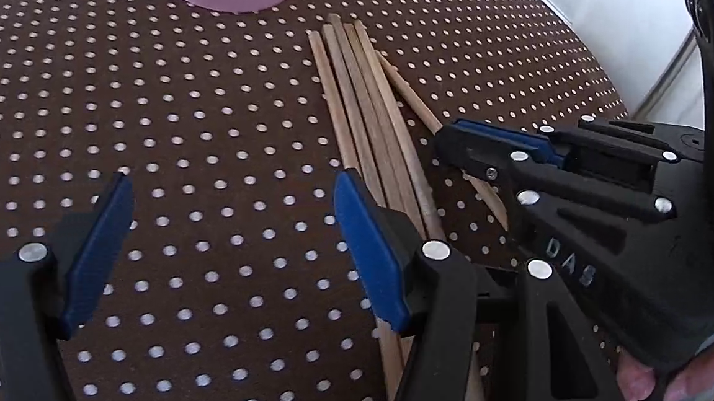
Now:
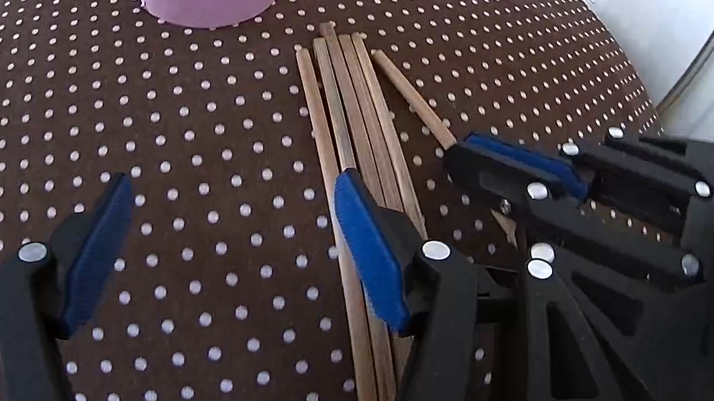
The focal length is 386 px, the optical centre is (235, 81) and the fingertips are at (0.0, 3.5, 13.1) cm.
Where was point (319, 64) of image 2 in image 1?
[328, 44]
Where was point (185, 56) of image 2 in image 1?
[213, 33]
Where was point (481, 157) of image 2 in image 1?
[468, 135]
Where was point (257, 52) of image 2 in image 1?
[274, 33]
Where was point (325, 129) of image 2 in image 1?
[337, 98]
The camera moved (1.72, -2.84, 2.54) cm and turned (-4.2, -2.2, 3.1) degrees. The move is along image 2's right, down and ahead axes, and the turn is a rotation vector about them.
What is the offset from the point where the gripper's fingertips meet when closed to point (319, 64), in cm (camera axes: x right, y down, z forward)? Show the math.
Same point in image 1: (328, 44)
Lens distortion: small
Without the rotation = (328, 44) rotated by (4.2, 2.2, -3.1) degrees = (342, 9)
Disparity in y = 9 − 64 = -55 px
Pixels from centre = 9 − 81 = -72 px
Depth = (focal length × move down − pixels from centre × move ahead) / disparity = (386 × (-2.84) − (-72) × 2.54) / (-55) = (-1096.24 − (-182.88)) / (-55) = -913.36 / (-55) = 16.6 cm
Right of the camera = (x − centre x) × depth / focal length = (319 − 235) × 16.6 / 386 = 3.6 cm
Down from the camera = (y − centre y) × depth / focal length = (64 − 81) × 16.6 / 386 = -0.7 cm
Offset = (right, down, depth) − fingertips = (3.6, -0.7, 16.6) − (0.0, 3.5, 13.1) = (3.6, -4.2, 3.5) cm
Between the fingers? no
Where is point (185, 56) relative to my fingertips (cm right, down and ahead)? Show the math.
Same point in image 1: (213, 33)
Lens distortion: small
Without the rotation = (213, 33) rotated by (4.2, 2.2, -3.1) degrees = (224, 5)
Disparity in y = 5 − 56 = -51 px
Pixels from centre = 5 − 81 = -76 px
Depth = (focal length × move down − pixels from centre × move ahead) / disparity = (386 × (-2.84) − (-76) × 2.54) / (-51) = (-1096.24 − (-193.04)) / (-51) = -903.2 / (-51) = 17.7 cm
Right of the camera = (x − centre x) × depth / focal length = (185 − 235) × 17.7 / 386 = -2.3 cm
Down from the camera = (y − centre y) × depth / focal length = (56 − 81) × 17.7 / 386 = -1.1 cm
Offset = (right, down, depth) − fingertips = (-2.3, -1.1, 17.7) − (0.0, 3.5, 13.1) = (-2.3, -4.6, 4.6) cm
Between the fingers? no
